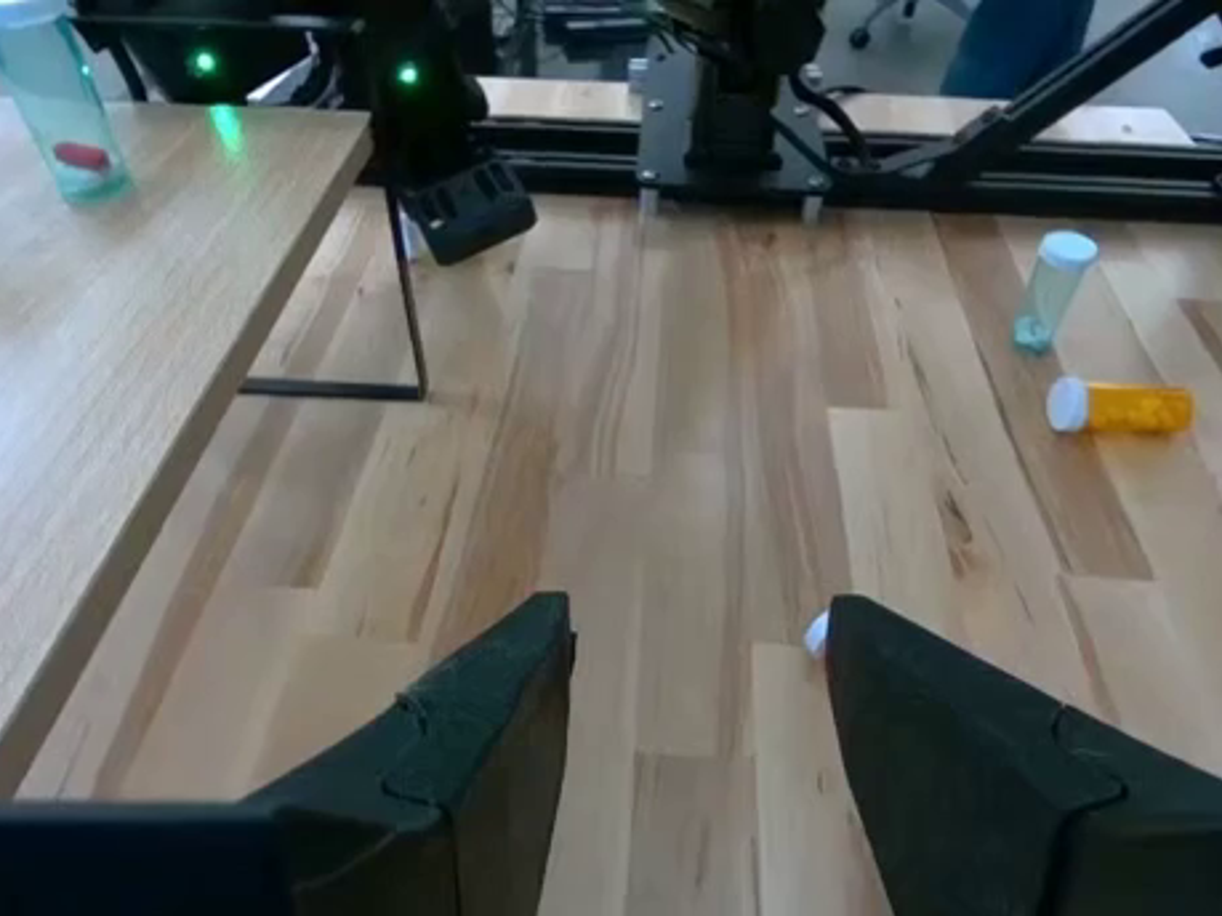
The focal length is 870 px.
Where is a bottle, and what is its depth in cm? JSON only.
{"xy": [59, 89], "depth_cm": 26.1}
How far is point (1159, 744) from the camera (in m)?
0.313
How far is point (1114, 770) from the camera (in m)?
0.064
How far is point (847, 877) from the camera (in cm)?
27.9
